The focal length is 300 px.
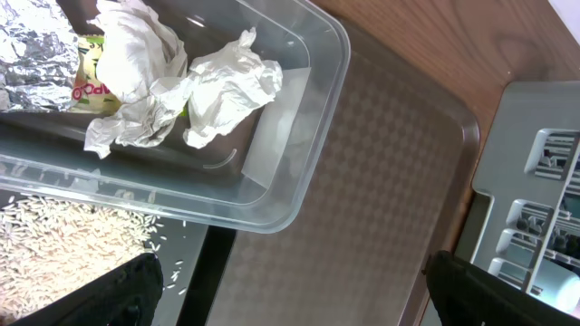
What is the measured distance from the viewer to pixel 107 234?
0.712ft

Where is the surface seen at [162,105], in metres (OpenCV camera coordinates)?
(-0.077, -0.035, 0.174)

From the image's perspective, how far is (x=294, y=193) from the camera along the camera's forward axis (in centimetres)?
18.0

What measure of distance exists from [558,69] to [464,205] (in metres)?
0.298

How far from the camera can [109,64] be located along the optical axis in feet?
0.594

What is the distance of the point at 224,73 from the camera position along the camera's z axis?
0.604ft

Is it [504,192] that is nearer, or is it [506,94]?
[504,192]

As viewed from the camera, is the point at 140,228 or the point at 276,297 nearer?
the point at 140,228

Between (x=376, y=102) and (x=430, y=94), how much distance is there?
82 mm

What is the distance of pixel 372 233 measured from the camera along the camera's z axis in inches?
13.60

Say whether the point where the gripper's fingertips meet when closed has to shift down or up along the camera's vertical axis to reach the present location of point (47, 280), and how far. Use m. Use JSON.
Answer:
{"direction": "down", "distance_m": 0.048}

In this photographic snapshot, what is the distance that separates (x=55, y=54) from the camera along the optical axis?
17.7 cm

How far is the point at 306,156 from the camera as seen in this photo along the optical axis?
0.181 metres

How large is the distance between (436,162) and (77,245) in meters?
0.384

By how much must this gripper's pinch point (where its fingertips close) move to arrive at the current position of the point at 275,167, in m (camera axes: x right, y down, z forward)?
(-0.011, -0.031, 0.111)

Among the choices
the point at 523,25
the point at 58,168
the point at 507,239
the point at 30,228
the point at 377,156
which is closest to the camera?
the point at 58,168

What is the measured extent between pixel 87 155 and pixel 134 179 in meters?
0.034

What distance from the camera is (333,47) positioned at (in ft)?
0.584

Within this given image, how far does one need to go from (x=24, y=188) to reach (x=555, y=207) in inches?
18.58

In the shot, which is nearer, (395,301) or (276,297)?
(276,297)

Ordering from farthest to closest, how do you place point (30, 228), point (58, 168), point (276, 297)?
point (276, 297), point (30, 228), point (58, 168)

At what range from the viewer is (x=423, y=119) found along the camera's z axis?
0.354m

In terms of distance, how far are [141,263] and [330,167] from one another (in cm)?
23.5

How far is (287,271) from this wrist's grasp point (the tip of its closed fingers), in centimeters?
21.7

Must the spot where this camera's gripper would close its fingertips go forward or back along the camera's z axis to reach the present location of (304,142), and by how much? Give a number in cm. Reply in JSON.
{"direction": "forward", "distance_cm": 9.1}

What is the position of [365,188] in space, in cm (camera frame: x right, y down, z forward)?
(8.2, 2.8, 32.9)

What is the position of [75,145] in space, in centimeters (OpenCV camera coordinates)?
(-14.8, -1.3, 19.9)
